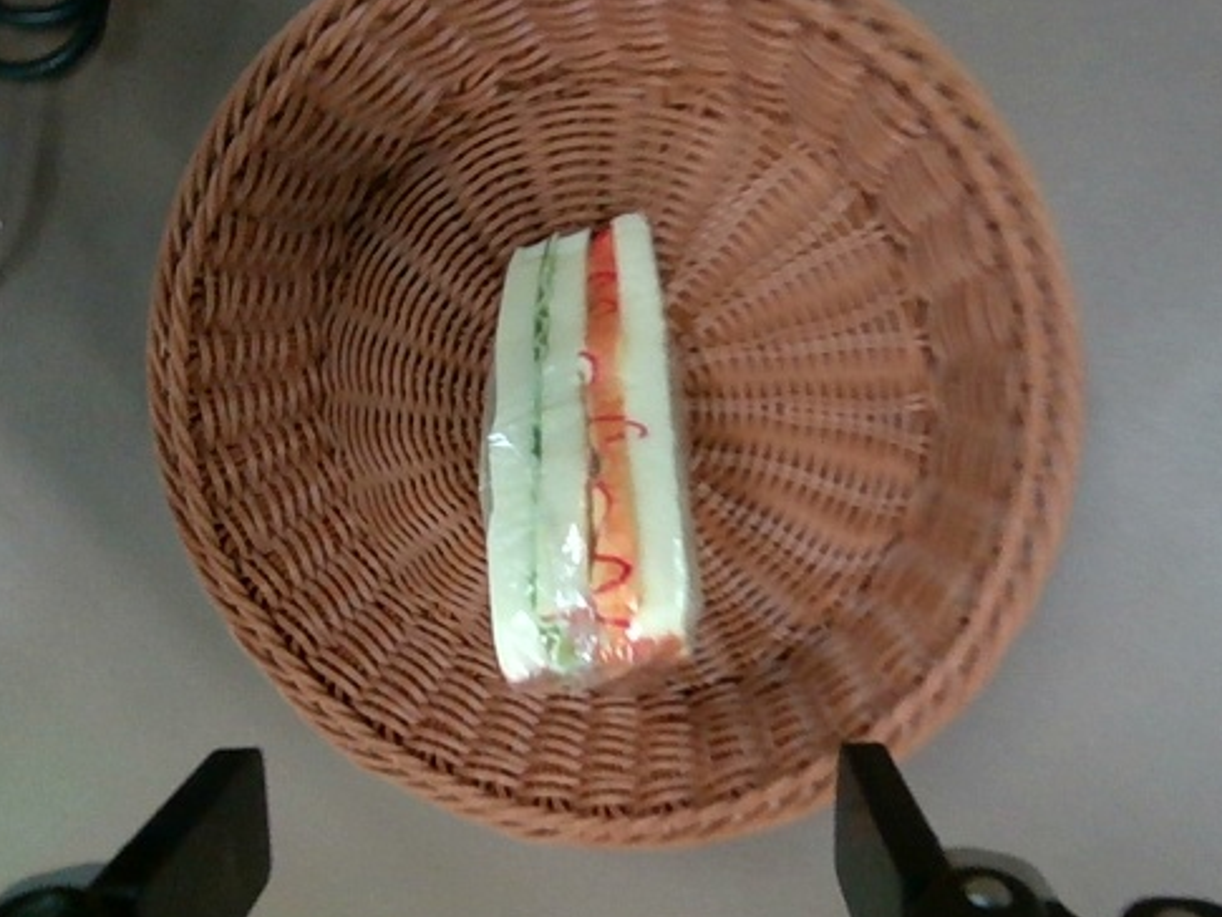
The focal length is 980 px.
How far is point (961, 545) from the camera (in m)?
0.305
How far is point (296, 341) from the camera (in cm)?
34.7
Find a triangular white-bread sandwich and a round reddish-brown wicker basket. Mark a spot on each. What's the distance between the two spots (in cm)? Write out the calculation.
Triangular white-bread sandwich: at (588, 454), depth ≈ 25.6 cm
Round reddish-brown wicker basket: at (923, 195), depth ≈ 29.3 cm
Difference in the image plane ≈ 12.4 cm
Depth difference = 29.3 − 25.6 = 3.7 cm
Straight-line distance = √(difference in the image plane² + depth difference²) = √(12.4² + 3.7²) = 12.9 cm
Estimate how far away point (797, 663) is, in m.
0.344
